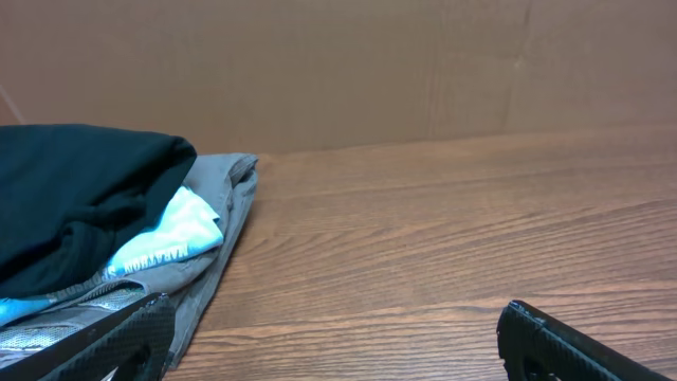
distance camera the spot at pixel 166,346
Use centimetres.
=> 9.3 cm, roughly.
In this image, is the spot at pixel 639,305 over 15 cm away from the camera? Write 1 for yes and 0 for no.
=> 1
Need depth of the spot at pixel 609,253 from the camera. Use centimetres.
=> The spot at pixel 609,253 sits about 35.3 cm away.
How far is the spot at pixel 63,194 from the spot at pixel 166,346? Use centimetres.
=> Somewhere around 24.2 cm.
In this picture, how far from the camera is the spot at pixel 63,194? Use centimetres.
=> I'd estimate 26.4 cm.
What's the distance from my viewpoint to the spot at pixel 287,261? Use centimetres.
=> It's 36.4 cm away.
